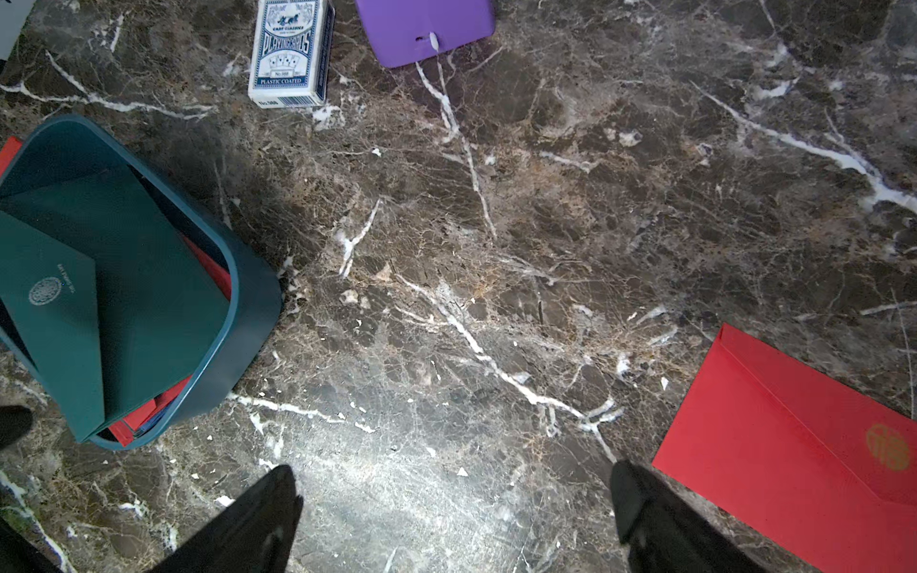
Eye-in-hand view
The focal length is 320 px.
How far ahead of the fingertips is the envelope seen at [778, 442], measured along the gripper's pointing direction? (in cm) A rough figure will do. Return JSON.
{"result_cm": 10}

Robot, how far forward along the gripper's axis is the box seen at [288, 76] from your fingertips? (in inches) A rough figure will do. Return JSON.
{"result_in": 11}

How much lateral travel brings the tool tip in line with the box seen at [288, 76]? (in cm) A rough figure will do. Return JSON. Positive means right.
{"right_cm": -15}

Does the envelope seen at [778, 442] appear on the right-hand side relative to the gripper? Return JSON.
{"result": true}

